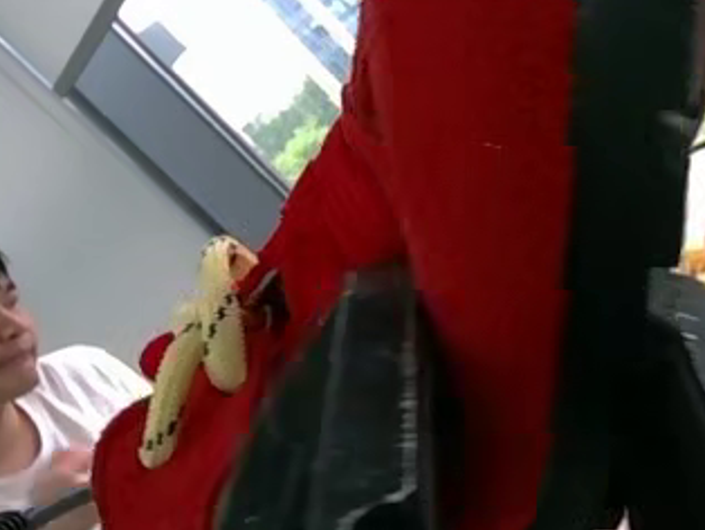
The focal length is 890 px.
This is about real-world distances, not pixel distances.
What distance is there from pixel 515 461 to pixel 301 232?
6.0 cm

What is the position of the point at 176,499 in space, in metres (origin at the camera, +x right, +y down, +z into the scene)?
(-0.025, 0.034, 0.131)

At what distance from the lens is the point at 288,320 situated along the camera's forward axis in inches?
5.32

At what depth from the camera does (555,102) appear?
70 mm

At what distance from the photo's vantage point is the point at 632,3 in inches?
2.71

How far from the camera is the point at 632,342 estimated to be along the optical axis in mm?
74

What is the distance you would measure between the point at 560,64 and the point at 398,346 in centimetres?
2.7

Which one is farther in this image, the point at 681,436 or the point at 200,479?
the point at 200,479

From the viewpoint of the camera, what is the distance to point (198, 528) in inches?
4.91

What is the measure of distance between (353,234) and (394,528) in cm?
5.6

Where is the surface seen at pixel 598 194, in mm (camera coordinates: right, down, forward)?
(20, -6, 70)

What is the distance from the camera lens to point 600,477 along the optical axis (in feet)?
0.264

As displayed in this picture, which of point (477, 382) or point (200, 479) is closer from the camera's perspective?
point (477, 382)

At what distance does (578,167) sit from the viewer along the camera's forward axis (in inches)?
2.77

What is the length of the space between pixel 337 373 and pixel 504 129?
0.080 ft

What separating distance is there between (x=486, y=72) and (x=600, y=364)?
0.027 meters

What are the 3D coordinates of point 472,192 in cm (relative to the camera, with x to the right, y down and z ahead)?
(1.0, -0.6, 7.4)

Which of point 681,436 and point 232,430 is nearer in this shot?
point 681,436

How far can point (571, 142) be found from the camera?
70mm

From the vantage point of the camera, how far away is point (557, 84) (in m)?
0.070
